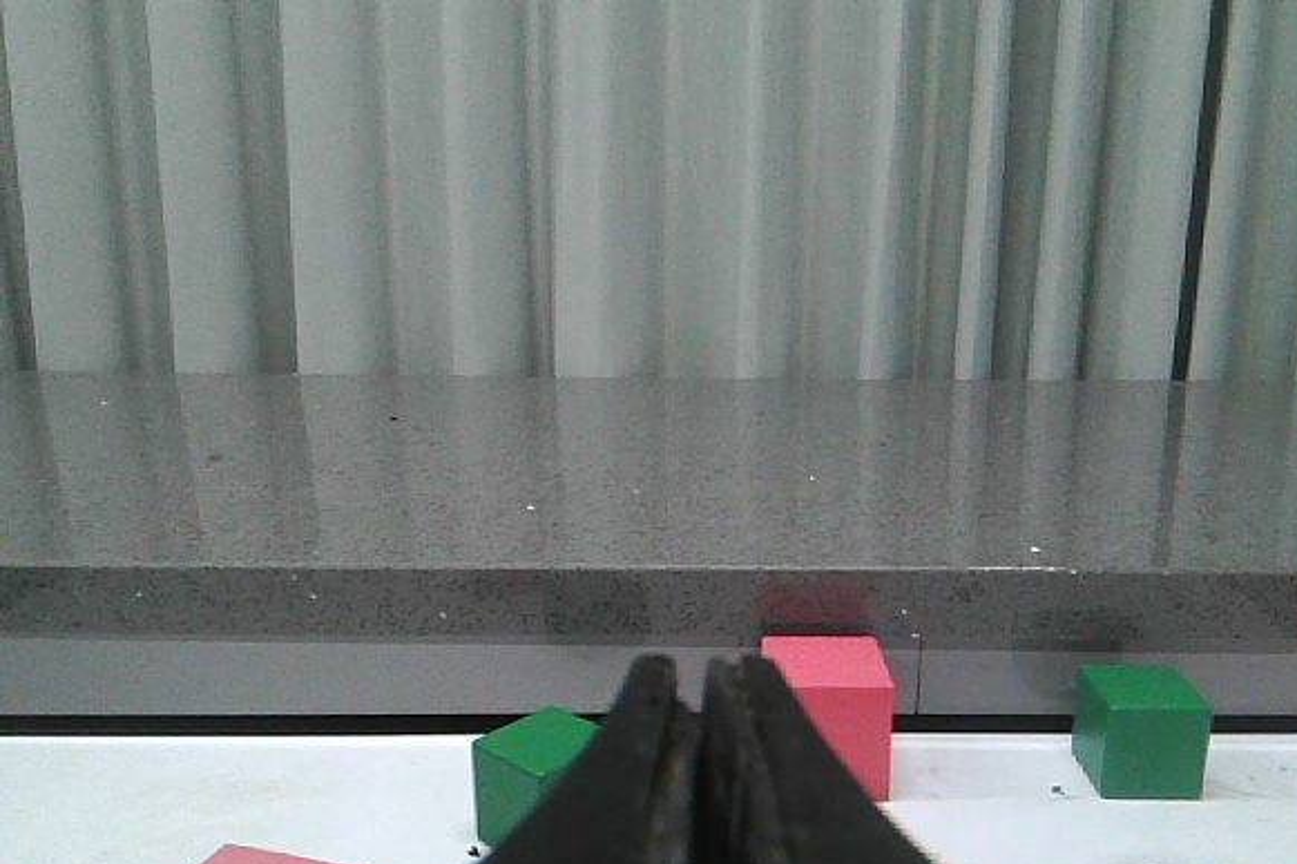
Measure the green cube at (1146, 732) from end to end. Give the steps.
Physical span ≈ 6.2 cm
Edge pixels: (1074, 732), (1208, 732)
Span in the image = 1208 - 1074 = 134 px
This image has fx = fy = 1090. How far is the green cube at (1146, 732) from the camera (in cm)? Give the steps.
Depth = focal length · physical span / span in the image = 1090 · 6.2 / 134 = 50.4 cm
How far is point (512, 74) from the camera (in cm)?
114.8
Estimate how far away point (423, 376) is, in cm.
118.4
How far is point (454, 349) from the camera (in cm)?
119.4
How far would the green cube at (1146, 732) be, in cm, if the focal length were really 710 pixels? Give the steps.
Depth = focal length · physical span / span in the image = 710 · 6.2 / 134 = 32.9 cm
